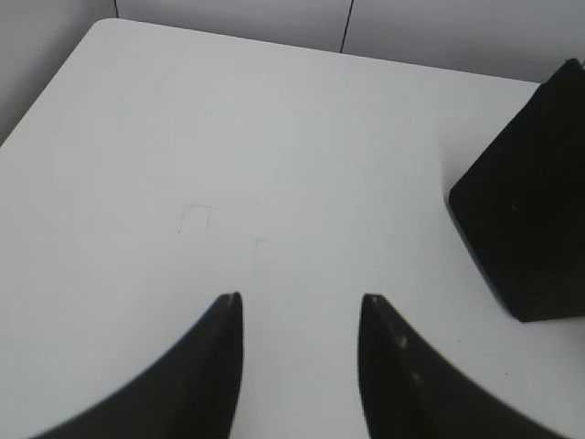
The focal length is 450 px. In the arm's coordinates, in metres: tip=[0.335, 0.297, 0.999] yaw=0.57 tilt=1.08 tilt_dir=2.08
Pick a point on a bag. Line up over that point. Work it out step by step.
Bag: at (530, 210)
Spot straight below the gripper: below the picture
Offset right in the picture: about 0.217 m
Offset up in the picture: about 0.197 m
Picture right, in the arm's axes = (cos(yaw), sin(yaw)) = (cos(0.57), sin(0.57)) = (0.842, 0.540)
Picture up, in the arm's axes = (-sin(yaw), cos(yaw)) = (-0.540, 0.842)
Move = offset right * picture right + offset up * picture up = 0.217 * (0.842, 0.540) + 0.197 * (-0.540, 0.842) = (0.076, 0.283) m
Target = tip + move = (0.335, 0.297) + (0.076, 0.283) = (0.411, 0.580) m
Distance to move = sqrt(0.076^2 + 0.283^2) = 0.293 m
Lined up to begin with (within 0.02 m)? 0.293 >= 0.02, so no
